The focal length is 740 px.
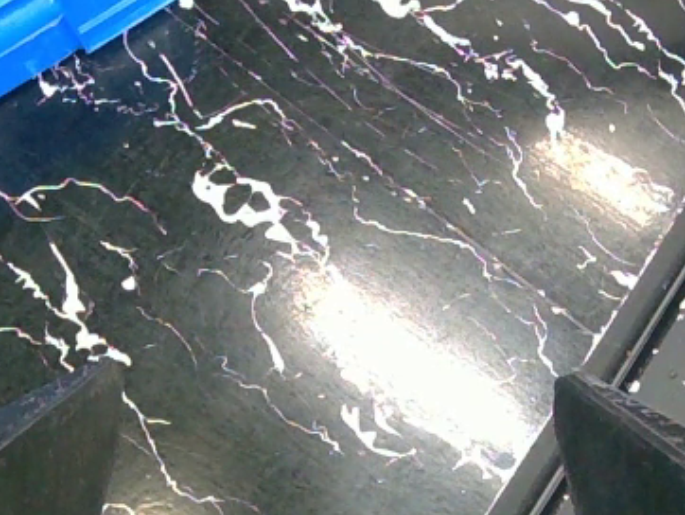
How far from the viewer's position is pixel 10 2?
0.265 m

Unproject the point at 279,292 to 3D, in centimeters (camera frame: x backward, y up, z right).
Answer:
(-34.2, -1.6, -2.9)

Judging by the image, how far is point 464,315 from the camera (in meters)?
0.351

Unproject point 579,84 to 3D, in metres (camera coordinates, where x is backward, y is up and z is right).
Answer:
(-0.376, 0.088, 0.120)

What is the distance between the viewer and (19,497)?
0.326 feet

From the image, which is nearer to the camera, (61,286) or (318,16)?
(61,286)

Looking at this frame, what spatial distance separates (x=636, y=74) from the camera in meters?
0.381

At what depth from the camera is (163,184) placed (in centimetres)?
34.2

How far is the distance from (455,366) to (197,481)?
12.9 centimetres

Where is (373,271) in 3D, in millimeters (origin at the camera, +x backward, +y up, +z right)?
(-349, -7, 15)

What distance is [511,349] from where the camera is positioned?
352mm

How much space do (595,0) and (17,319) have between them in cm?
32.2

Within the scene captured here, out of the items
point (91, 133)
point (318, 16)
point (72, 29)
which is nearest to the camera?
point (72, 29)

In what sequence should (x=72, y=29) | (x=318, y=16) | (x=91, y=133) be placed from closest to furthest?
(x=72, y=29) → (x=91, y=133) → (x=318, y=16)

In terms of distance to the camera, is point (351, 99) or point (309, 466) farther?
point (351, 99)

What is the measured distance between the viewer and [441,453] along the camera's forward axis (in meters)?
0.341

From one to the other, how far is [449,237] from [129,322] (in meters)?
0.154

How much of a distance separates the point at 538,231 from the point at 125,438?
21.7 cm

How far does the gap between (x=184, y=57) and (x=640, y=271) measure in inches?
9.67

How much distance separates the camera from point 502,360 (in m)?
0.351

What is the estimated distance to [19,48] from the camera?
11.95 inches
